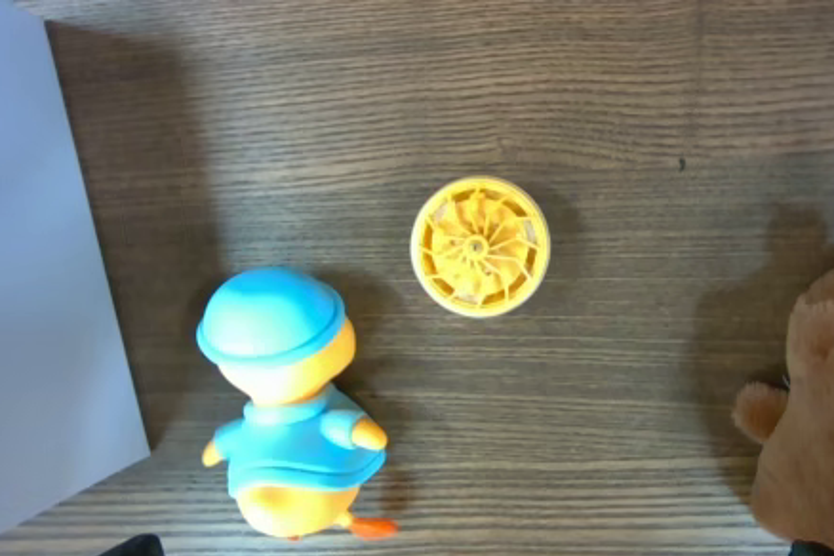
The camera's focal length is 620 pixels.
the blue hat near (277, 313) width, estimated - 1.9 in.
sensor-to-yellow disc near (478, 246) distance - 9.0 in.
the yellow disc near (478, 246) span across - 2.0 in.
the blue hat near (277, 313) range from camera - 8.5 in.
